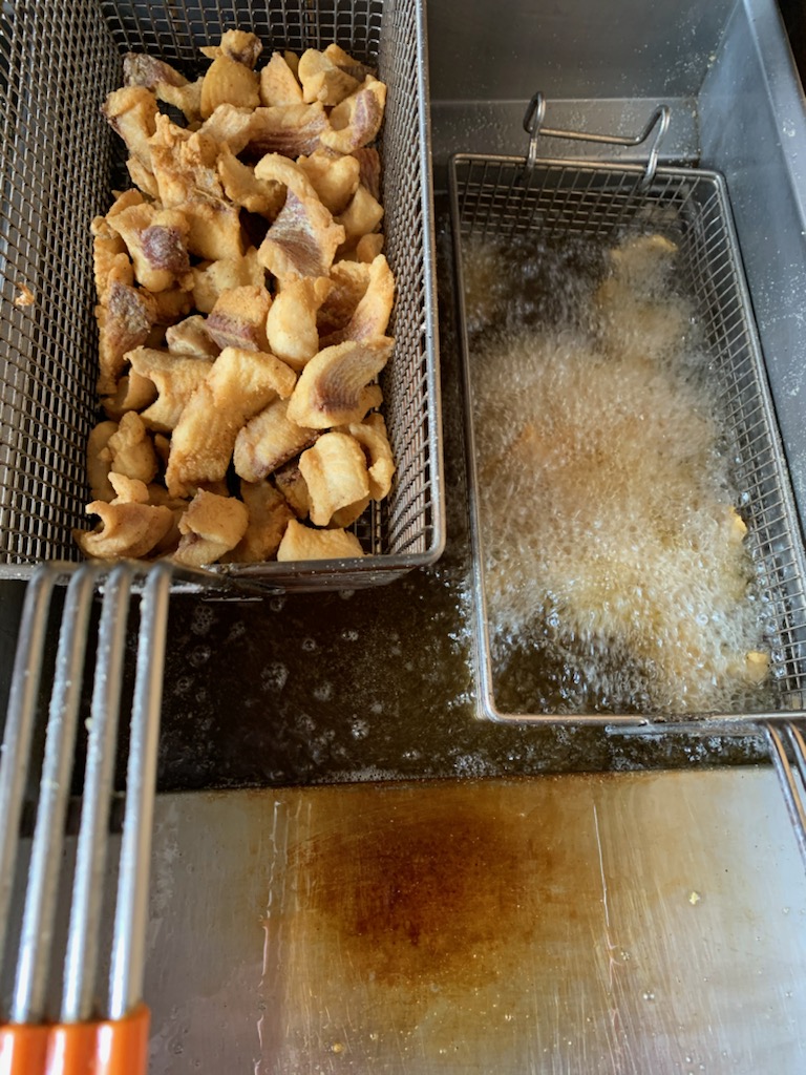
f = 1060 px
[request] How long is the metal basket handle @ (544, 131) in reality?
[reply] 3.3 in
[request] Camera-to-fried fish piece @ (221, 416) range?
[reply] 21.2 in
[request] Where along the depth axis is the metal basket handle @ (544, 131), counting from the camera?
[reply] 24.9 in
